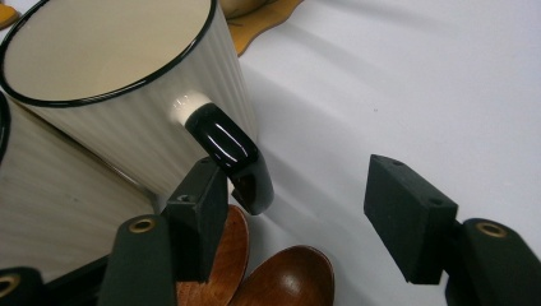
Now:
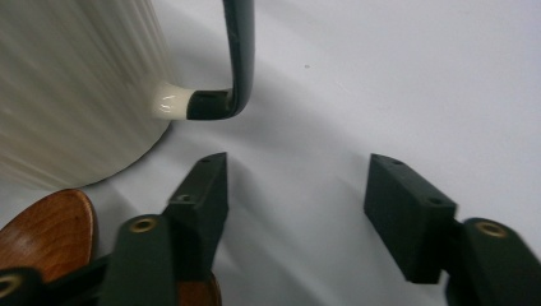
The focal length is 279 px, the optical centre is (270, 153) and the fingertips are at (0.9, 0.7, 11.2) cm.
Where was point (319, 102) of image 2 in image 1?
[387, 138]
